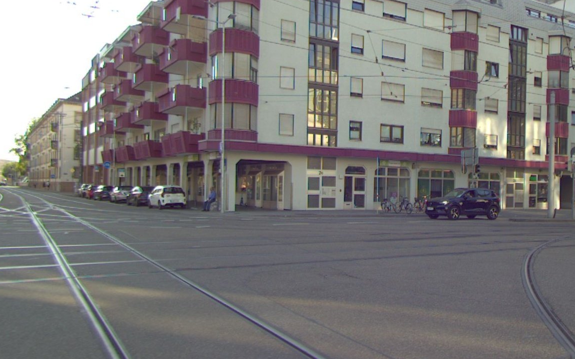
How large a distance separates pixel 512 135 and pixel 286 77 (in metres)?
20.0

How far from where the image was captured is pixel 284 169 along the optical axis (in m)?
31.5

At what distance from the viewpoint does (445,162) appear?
116 feet

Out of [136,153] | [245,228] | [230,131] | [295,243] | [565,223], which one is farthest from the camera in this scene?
[136,153]

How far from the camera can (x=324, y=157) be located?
104 ft

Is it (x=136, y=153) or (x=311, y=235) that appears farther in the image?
(x=136, y=153)

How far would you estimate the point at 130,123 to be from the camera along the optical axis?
45.9 metres

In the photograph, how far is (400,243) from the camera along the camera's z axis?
41.0ft

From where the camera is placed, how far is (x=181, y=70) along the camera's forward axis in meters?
36.5

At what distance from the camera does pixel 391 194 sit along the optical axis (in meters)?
34.0

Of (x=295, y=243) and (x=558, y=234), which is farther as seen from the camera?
(x=558, y=234)

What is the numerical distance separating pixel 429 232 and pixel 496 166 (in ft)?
83.1

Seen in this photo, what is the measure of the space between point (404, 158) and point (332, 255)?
2482 cm

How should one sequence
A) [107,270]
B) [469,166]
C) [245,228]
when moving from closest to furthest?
[107,270]
[245,228]
[469,166]

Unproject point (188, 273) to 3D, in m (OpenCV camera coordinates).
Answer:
(-1.59, 1.49, 8.50)

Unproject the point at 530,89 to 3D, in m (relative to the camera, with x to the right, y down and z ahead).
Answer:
(20.25, -7.28, 38.71)

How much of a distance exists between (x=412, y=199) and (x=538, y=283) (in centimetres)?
2354

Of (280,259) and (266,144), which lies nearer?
(280,259)

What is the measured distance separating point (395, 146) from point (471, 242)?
20414mm

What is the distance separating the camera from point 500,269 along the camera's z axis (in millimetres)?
8531

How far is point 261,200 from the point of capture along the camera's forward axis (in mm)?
34276

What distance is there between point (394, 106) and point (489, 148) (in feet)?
31.1

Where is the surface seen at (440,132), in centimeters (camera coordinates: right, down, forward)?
(1124, -335, 3524)
